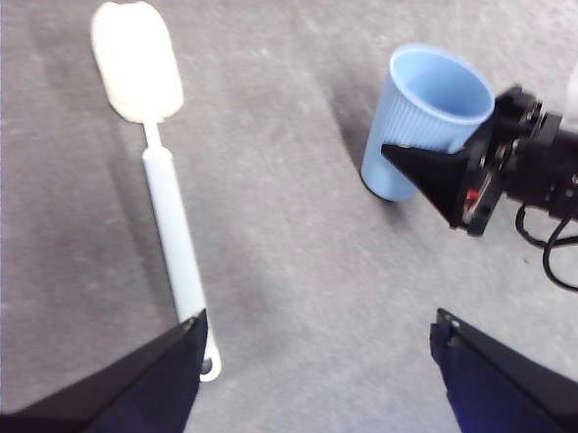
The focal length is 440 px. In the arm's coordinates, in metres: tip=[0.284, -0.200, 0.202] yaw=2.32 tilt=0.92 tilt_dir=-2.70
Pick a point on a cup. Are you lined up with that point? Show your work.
Cup: at (436, 100)
Spot straight below the gripper: (214, 409)
Offset right in the picture ≈ 0.145 m
Offset up in the picture ≈ 0.242 m
Picture right, in the arm's axes = (cos(yaw), sin(yaw)) = (cos(2.32), sin(2.32)) = (-0.681, 0.732)
Picture up, in the arm's axes = (-sin(yaw), cos(yaw)) = (-0.732, -0.681)
Move = offset right × picture right + offset up × picture up = 0.145 × (-0.681, 0.732) + 0.242 × (-0.732, -0.681) = (-0.276, -0.059) m
Goal = tip + move = (0.284, -0.200) + (-0.276, -0.059) = (0.008, -0.259) m
Distance to move = √((-0.276)² + (-0.059)²) = 0.282 m
Lined up (within 0.02 m)? 0.282 ≥ 0.02, so no
